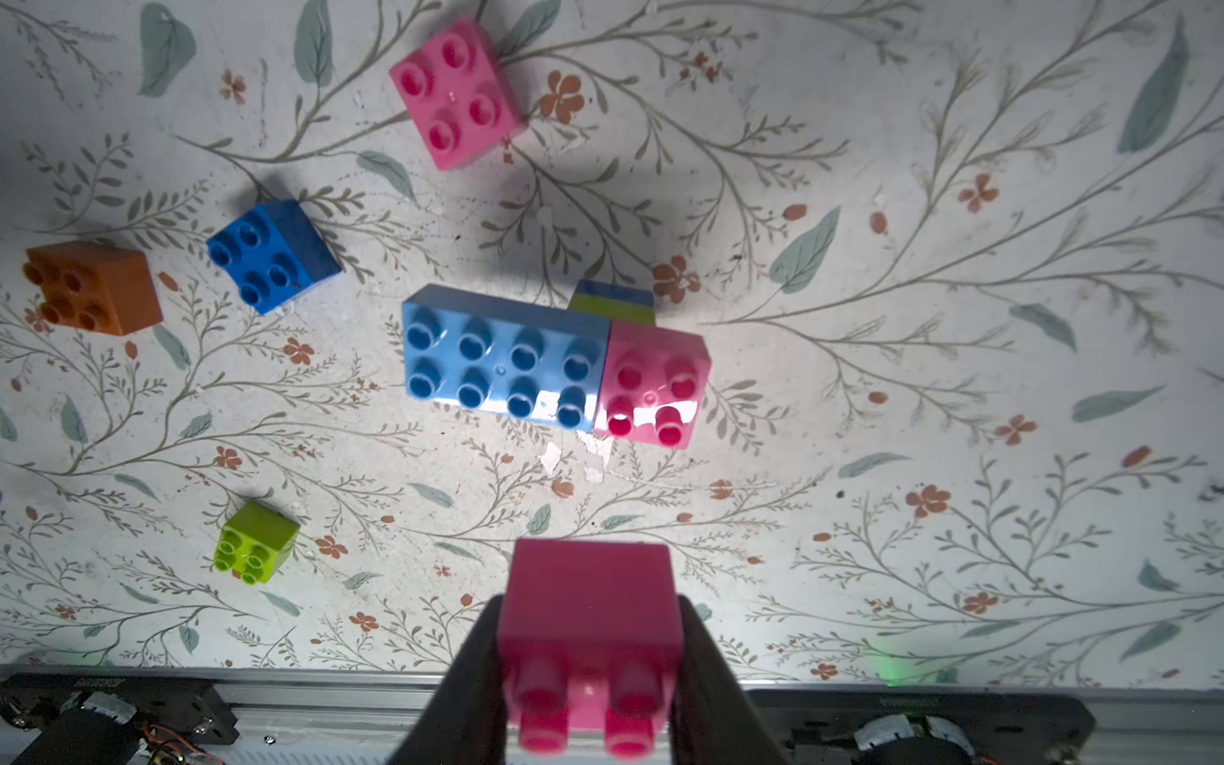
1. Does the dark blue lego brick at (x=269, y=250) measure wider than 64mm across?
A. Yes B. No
B. No
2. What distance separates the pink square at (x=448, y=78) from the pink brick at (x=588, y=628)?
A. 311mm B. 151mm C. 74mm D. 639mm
B. 151mm
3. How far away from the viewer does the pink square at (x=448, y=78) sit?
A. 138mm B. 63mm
A. 138mm
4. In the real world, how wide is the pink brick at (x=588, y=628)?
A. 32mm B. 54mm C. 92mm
A. 32mm
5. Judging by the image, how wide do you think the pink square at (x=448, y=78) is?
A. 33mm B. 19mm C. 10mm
A. 33mm
